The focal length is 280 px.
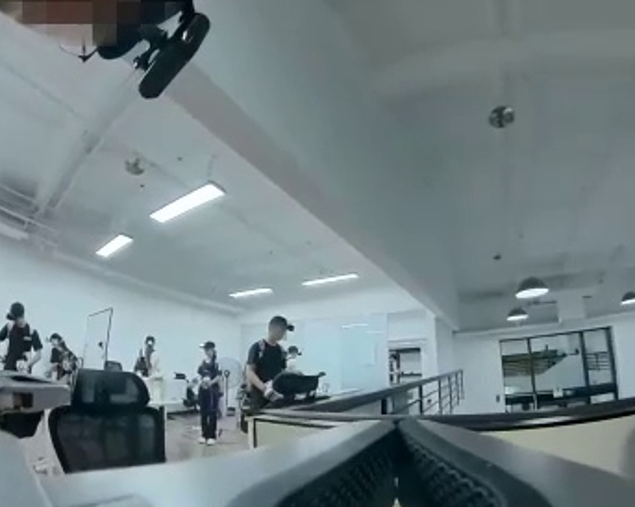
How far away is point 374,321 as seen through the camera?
5652 mm

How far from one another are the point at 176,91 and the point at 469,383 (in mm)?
6635

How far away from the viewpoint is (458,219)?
414.4 cm

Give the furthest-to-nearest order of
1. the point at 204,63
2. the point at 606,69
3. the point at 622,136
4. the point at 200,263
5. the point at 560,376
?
the point at 200,263 > the point at 560,376 > the point at 622,136 > the point at 606,69 > the point at 204,63

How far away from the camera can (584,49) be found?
1.45m

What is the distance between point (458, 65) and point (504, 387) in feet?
19.81

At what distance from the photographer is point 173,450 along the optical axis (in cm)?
338.0

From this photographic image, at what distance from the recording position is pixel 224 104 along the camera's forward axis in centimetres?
111.7

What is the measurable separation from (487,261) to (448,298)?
1276mm

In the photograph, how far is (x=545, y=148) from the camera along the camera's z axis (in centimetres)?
253.8

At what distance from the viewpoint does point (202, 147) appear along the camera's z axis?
3.48 metres

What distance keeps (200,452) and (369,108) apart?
4636 millimetres

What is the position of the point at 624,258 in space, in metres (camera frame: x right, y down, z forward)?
(6.815, -0.109, 3.913)

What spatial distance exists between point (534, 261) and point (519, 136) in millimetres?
3789

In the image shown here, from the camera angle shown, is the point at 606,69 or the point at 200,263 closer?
the point at 606,69

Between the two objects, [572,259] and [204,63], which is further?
[572,259]

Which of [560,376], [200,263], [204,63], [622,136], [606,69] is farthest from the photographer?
[200,263]

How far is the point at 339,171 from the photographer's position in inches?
71.10

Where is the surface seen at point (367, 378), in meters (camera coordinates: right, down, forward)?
(0.913, 2.500, 5.210)

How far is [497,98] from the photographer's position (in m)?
2.22

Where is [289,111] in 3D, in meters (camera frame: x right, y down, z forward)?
(-0.164, -0.718, 1.412)

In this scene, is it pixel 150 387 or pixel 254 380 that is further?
pixel 150 387

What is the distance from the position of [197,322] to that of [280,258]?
242.3 cm
